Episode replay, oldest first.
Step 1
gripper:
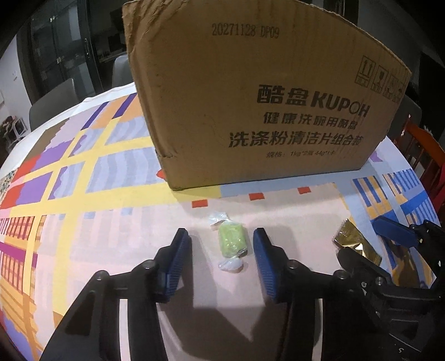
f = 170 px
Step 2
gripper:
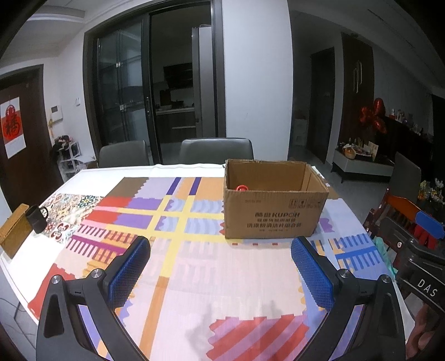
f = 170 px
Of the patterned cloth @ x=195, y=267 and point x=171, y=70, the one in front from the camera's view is the patterned cloth @ x=195, y=267.
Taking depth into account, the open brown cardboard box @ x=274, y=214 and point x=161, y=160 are 66.6 inches apart.
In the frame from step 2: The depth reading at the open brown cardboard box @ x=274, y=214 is 14.0 inches.
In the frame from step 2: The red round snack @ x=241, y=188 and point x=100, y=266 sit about 15.8 inches from each other.
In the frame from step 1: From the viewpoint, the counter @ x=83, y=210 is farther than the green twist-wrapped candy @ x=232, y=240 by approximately 0.9 inches.
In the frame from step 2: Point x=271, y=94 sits 49.5 inches from the camera.
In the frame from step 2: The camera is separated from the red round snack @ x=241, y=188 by 14.0 inches.
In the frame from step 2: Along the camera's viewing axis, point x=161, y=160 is 71.5 inches out.
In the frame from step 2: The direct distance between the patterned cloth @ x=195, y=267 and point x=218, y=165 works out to 21.3 inches.
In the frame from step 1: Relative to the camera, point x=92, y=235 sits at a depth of 4.8 inches.
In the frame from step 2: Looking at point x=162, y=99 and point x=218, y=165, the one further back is point x=162, y=99.
